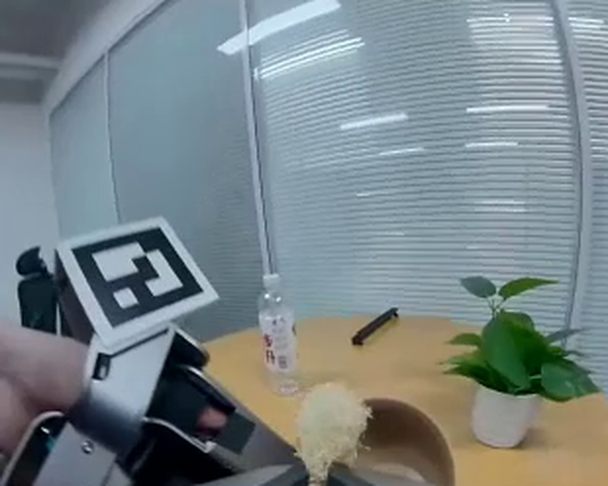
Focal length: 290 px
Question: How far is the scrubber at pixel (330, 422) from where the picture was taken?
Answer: It's 9.8 cm away.

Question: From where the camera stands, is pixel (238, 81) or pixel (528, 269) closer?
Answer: Should be pixel (528, 269).

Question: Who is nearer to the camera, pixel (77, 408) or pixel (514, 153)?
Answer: Pixel (77, 408) is closest.

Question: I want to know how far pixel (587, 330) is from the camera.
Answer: Looks like 66.4 cm.

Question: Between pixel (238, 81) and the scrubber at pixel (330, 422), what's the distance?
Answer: I'd say 143.3 cm.

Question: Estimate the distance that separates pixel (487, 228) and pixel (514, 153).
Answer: Just about 24.3 cm.

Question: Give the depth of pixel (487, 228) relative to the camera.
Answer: That's 83.1 cm.

